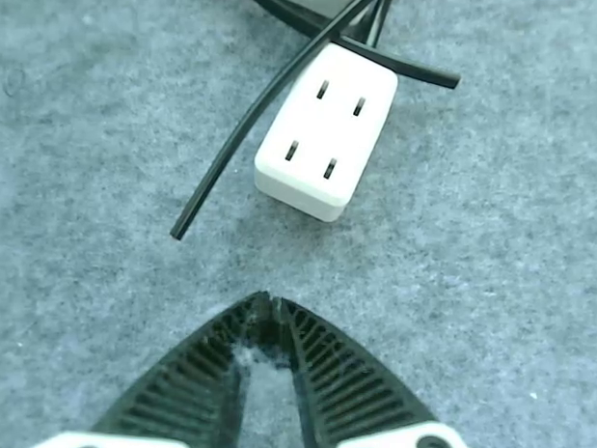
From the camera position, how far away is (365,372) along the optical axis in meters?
0.10

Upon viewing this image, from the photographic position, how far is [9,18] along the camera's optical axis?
0.17m

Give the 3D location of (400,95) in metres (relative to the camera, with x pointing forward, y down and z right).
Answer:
(0.155, -0.046, 0.037)

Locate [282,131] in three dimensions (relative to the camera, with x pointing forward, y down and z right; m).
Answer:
(0.130, -0.027, -0.005)

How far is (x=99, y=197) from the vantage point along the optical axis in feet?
0.49

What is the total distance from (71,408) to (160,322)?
0.121 ft

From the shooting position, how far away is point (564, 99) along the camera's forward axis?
0.15 metres

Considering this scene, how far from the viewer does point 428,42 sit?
15.9 centimetres

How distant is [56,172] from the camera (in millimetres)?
152

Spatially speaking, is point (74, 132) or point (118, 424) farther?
point (74, 132)

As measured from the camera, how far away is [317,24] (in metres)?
0.15

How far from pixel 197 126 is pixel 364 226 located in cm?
6.8

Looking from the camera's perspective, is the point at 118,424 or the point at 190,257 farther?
the point at 190,257

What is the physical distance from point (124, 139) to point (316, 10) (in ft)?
0.26

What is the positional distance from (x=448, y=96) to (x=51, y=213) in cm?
14.3

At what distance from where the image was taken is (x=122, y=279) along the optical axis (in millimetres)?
144

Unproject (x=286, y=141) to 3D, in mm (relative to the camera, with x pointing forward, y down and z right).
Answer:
(129, -24, -3)

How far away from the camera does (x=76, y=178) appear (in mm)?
151

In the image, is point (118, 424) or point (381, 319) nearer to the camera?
point (118, 424)

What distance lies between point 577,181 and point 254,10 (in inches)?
5.13

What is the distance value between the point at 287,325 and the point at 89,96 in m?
0.11
